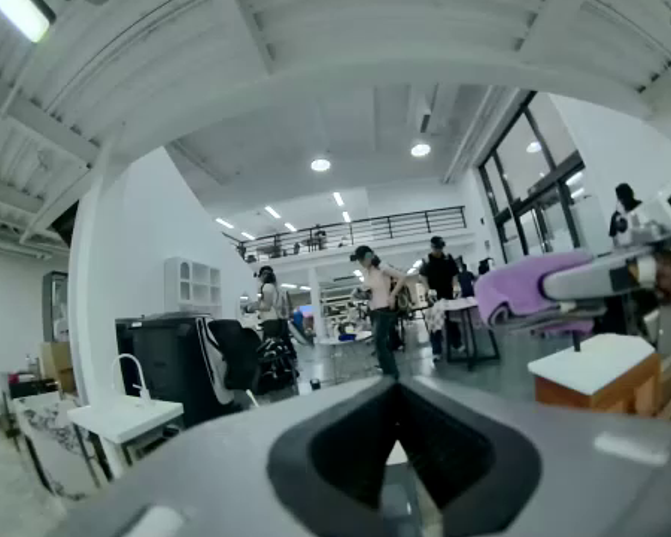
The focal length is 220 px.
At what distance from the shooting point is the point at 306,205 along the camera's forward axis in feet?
26.339

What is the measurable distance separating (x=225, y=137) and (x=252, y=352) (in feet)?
19.956

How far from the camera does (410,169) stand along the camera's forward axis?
6579 millimetres

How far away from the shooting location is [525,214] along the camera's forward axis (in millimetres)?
3833

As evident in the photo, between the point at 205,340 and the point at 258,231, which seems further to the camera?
the point at 258,231

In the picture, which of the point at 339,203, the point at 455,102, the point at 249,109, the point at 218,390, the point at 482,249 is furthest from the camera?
the point at 339,203

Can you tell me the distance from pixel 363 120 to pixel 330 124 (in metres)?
0.867

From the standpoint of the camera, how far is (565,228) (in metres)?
2.704

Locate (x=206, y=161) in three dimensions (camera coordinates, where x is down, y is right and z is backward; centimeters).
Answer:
(-315.0, -402.2, -630.8)

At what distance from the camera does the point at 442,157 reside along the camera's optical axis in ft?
20.315

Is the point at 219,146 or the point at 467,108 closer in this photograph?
the point at 467,108

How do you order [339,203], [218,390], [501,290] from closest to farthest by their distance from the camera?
[501,290]
[218,390]
[339,203]

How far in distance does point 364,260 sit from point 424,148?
4.938 m

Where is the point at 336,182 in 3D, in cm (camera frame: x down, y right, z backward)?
(-278.1, -3.8, -710.9)

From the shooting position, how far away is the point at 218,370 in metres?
1.853

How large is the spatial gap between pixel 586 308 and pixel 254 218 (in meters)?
9.457

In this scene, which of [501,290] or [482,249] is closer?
[501,290]

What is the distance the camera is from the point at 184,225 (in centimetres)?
331.9

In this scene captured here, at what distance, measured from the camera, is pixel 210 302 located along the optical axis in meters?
3.575

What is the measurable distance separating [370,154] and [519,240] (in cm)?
504.1

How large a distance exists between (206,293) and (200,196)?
6159mm

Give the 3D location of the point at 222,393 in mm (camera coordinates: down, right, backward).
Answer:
(1059, -1012, -1799)

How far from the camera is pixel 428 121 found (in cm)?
426.6
